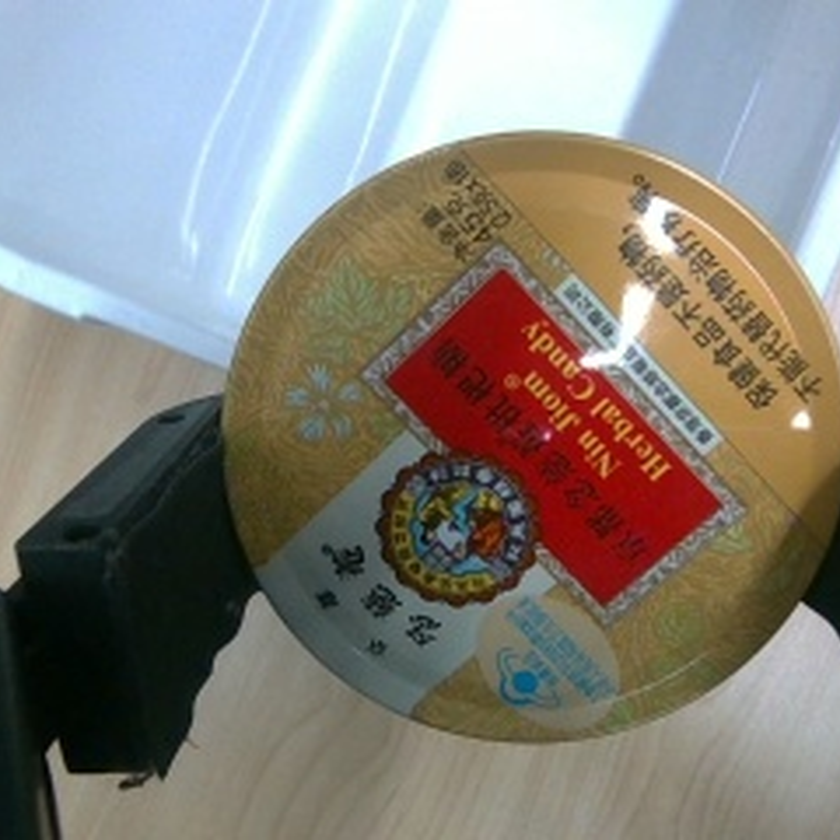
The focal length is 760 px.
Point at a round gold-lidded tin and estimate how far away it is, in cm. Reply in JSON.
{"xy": [537, 393], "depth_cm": 8.0}
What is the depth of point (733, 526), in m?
0.083
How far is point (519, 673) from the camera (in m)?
0.087
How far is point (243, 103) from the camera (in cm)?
26.5
